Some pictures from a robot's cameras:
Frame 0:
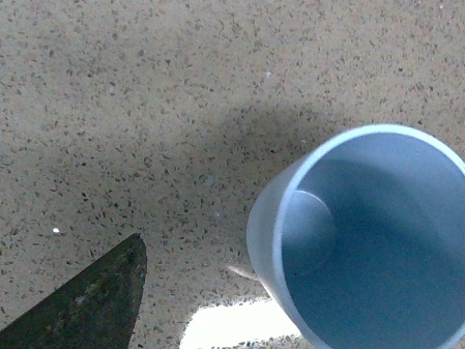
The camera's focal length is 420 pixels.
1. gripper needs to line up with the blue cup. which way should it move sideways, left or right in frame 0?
right
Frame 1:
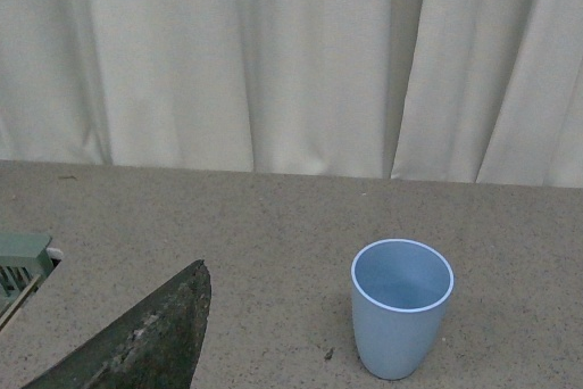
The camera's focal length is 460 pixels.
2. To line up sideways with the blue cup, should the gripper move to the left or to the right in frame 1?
right
